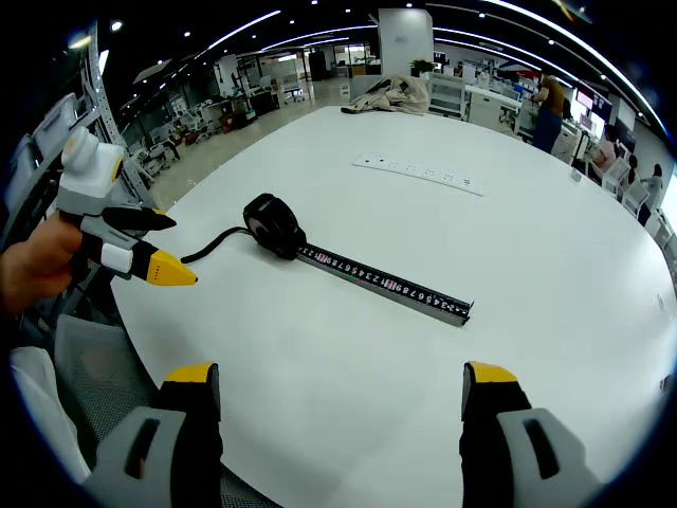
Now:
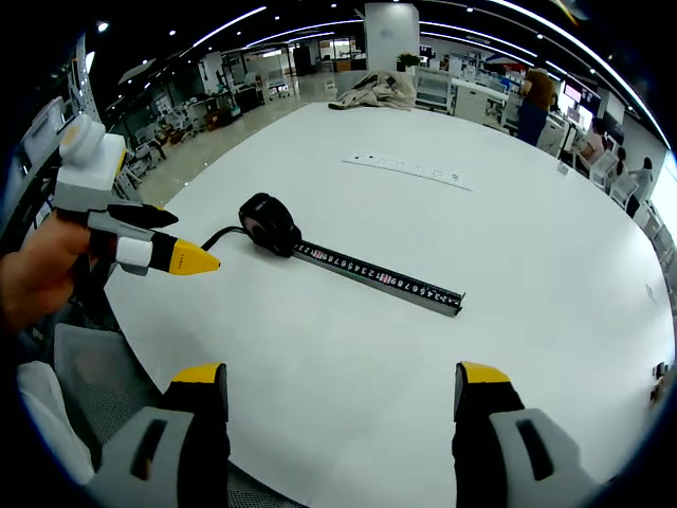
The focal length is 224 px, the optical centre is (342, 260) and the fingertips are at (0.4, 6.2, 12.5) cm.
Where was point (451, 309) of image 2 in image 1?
[458, 318]
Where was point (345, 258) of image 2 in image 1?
[349, 263]
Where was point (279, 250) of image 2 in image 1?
[283, 252]
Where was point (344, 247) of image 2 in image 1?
[348, 251]
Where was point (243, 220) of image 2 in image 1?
[247, 221]
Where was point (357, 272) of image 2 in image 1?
[361, 277]
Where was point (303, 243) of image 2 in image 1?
[307, 246]
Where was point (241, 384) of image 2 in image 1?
[239, 386]
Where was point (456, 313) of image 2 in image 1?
[463, 323]
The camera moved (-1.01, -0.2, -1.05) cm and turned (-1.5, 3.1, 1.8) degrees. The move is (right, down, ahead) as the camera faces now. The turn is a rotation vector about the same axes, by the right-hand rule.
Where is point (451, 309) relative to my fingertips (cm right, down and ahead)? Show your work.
In image 1: (458, 318)
Lens distortion: too large to triangulate
Estimated depth: about 24.6 cm
Right of the camera: about 13.2 cm
Down from the camera: about 5.9 cm
From the fingertips = (right, down, depth) - fingertips = (13.2, 5.9, 24.6) - (0.4, 6.2, 12.5) = (12.8, -0.3, 12.1) cm
Between the fingers? no
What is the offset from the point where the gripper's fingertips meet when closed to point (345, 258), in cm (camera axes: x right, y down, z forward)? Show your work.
In image 1: (349, 263)
Lens distortion: small
Without the rotation = (349, 263) rotated by (1.5, -3.1, -1.8) degrees = (337, 257)
Shift in x = 337 - 345 = -8 px, too small to triangulate
Estimated depth: about 30.3 cm
Right of the camera = (x - centre x) * depth / focal length = (345 - 342) * 30.3 / 224 = 0.4 cm
Down from the camera = (y - centre y) * depth / focal length = (258 - 260) * 30.3 / 224 = -0.3 cm
From the fingertips = (right, down, depth) - fingertips = (0.4, -0.3, 30.3) - (0.4, 6.2, 12.5) = (0.0, -6.5, 17.8) cm
Between the fingers? no
